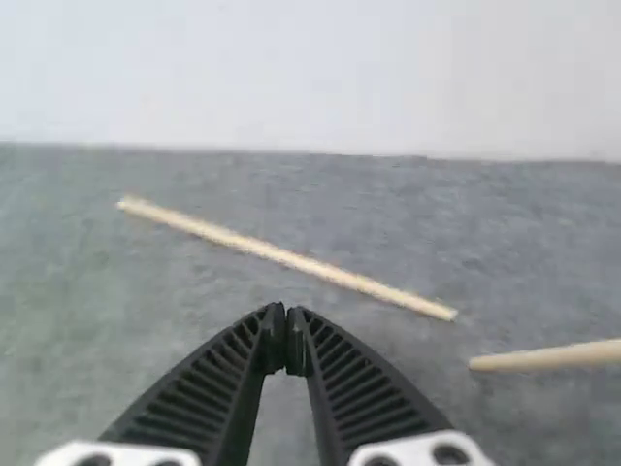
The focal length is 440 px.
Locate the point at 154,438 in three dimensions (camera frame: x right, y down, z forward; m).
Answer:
(-0.029, 0.036, 0.076)

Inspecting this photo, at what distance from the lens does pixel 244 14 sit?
24.6 centimetres

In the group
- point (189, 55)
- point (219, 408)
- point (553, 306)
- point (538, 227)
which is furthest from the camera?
point (189, 55)

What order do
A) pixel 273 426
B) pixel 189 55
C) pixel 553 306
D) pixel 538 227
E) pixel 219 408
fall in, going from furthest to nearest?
pixel 189 55 > pixel 538 227 > pixel 553 306 > pixel 273 426 > pixel 219 408

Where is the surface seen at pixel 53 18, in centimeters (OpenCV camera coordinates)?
(-15.8, -12.7, 25.9)

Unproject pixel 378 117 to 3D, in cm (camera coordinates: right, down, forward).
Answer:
(3.8, -7.4, 28.1)

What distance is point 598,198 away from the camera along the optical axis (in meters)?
0.244

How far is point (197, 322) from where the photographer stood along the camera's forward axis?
19.7cm

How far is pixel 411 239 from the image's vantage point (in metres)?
0.229

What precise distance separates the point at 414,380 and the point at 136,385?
11.1cm

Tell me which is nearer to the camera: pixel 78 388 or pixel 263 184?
pixel 78 388

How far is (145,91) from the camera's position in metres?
0.286

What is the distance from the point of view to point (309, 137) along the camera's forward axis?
0.971ft

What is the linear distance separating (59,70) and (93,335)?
18.6cm

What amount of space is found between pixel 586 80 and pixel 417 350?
187mm

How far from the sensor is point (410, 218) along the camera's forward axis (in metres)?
0.241

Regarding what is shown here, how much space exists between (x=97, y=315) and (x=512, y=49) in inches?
9.98

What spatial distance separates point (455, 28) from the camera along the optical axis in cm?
23.8

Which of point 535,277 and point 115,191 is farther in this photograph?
point 115,191

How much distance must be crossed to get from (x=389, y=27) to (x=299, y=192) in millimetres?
104

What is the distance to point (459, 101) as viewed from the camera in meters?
0.266

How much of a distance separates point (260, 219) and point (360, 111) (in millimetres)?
98

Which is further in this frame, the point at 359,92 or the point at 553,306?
the point at 359,92
